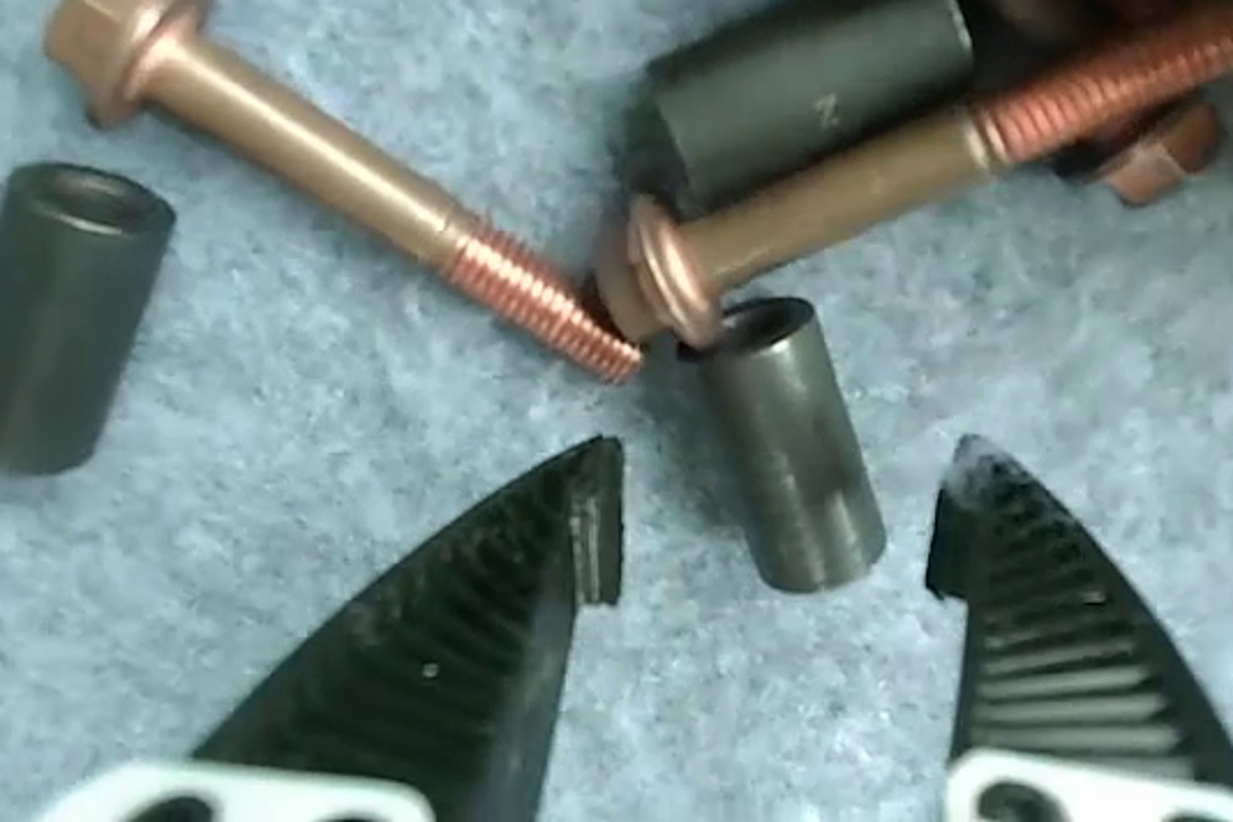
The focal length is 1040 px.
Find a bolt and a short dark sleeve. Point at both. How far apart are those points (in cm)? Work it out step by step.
Bolt: at (333, 151), depth ~ 12.0 cm
Short dark sleeve: at (793, 442), depth ~ 12.3 cm
Difference in the image plane ~ 6.3 cm
Depth difference = 12.3 - 12.0 = 0.3 cm
Distance = sqrt(difference in the image plane**2 + depth difference**2) = sqrt(6.3**2 + 0.3**2) = 6.3 cm
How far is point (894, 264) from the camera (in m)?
0.134
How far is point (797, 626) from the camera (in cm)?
14.9
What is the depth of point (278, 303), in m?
0.133
